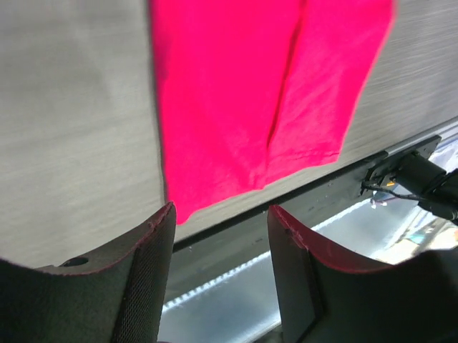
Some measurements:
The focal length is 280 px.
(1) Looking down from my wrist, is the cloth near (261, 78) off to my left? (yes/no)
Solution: no
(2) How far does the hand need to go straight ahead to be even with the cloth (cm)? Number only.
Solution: 12.3
